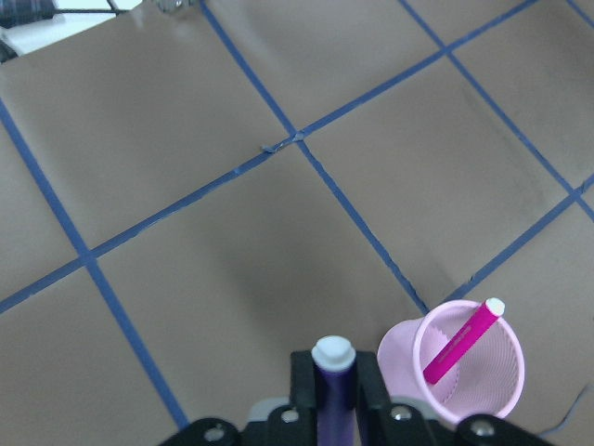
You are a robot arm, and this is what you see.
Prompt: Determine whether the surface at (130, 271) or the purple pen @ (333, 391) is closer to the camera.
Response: That's the purple pen @ (333, 391).

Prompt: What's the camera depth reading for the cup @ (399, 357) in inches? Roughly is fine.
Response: Depth: 14in.

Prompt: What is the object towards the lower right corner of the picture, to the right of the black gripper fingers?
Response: A pale pink cup

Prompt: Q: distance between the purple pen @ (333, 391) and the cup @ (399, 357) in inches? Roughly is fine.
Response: 10in or so.

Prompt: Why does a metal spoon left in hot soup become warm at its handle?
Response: Metal conducts heat well, so heat travels from the soup along the spoon to its handle.

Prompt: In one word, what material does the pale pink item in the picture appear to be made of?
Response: Plastic

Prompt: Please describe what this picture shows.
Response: A black gripper holds a purple, pen-like object with a white end above a grey surface crossed by blue lines, beside a pale pink cup containing a bright pink stick with a white end.

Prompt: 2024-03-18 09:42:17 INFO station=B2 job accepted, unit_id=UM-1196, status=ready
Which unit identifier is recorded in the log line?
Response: UM-1196

